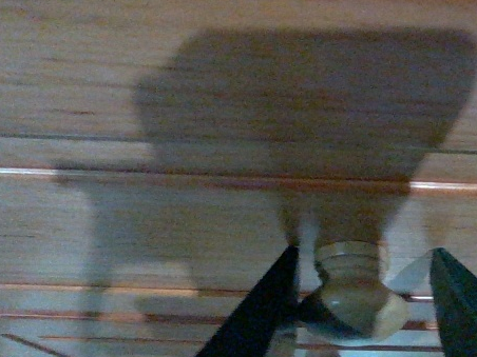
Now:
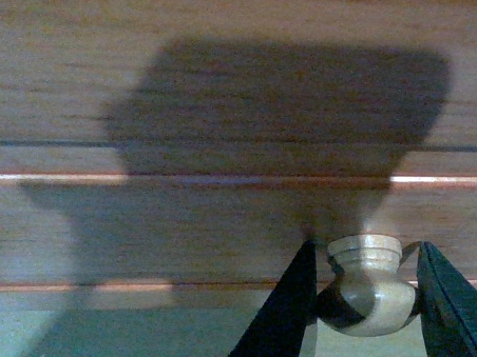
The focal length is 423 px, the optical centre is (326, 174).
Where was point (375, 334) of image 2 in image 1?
moved
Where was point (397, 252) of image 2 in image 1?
moved
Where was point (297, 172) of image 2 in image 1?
moved
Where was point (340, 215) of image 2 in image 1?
moved
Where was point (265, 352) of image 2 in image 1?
on the gripper
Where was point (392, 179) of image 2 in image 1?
moved
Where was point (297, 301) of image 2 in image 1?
on the gripper
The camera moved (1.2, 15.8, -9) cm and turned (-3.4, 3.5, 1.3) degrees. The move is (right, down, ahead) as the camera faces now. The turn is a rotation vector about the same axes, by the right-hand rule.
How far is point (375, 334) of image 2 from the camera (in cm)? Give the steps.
Match in image 1: it moved, so can't triangulate
Depth by eye ≈ 8.8 cm
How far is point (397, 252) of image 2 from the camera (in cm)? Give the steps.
Match in image 1: it moved, so can't triangulate
Depth by eye ≈ 9.2 cm
